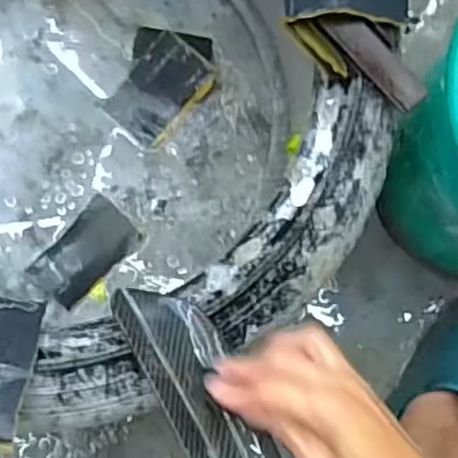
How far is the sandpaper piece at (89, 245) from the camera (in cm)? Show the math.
Edge pixels: (125, 214), (43, 299)
Actual size ≈ 12.6 cm
Size in pixels = sqrt((125 - 43)^2 + (299 - 214)^2) = 118 px
Focal length ≈ 690 px
Depth = focal length * actual size / size in pixels = 690 * 12.6 / 118 = 73.7 cm
